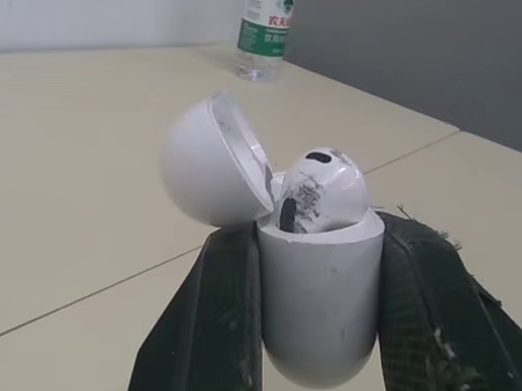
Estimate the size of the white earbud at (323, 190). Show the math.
Real span: about 1.3 cm
Endpoints: (281, 190), (367, 190)
Span in pixels = 367 - 281 = 86 px
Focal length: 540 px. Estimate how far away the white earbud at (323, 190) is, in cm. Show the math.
Depth = focal length * real span / span in pixels = 540 * 1.3 / 86 = 8.2 cm
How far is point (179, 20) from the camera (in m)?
0.78
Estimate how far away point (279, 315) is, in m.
0.08
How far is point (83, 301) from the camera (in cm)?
26.7
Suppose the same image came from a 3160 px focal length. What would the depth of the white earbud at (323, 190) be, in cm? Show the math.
Depth = focal length * real span / span in pixels = 3160 * 1.3 / 86 = 47.8 cm
